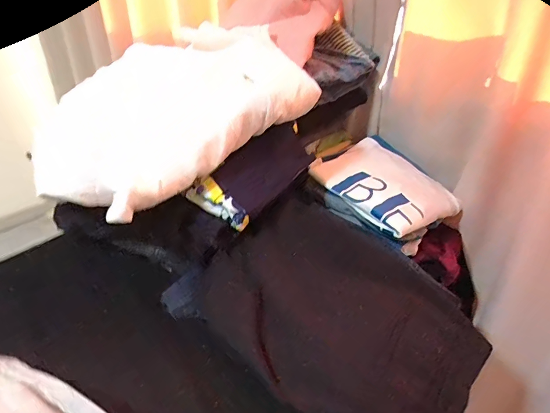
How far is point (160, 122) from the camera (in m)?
0.538
